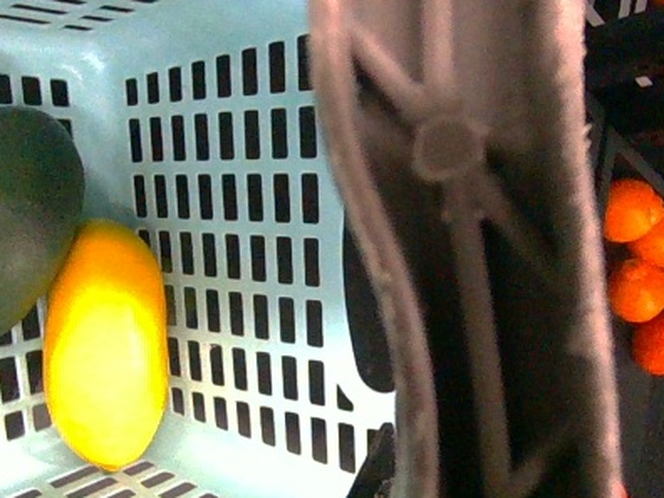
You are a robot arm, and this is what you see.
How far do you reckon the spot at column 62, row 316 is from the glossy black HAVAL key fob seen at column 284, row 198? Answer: I can't see the glossy black HAVAL key fob here.
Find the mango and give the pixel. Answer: column 106, row 347
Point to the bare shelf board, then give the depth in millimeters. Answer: I'd need a view that shows the bare shelf board, and this one doesn't.
